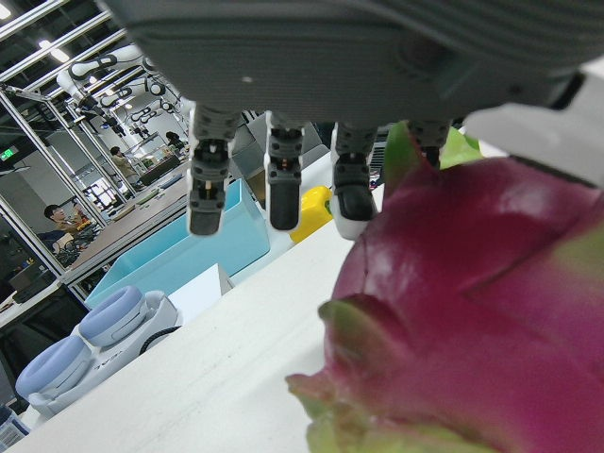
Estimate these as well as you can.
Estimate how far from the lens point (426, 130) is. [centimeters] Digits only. 14.1
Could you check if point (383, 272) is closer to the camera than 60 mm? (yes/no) no
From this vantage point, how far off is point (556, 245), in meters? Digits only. 0.095
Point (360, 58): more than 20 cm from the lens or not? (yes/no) no
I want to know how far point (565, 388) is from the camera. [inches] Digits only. 3.5
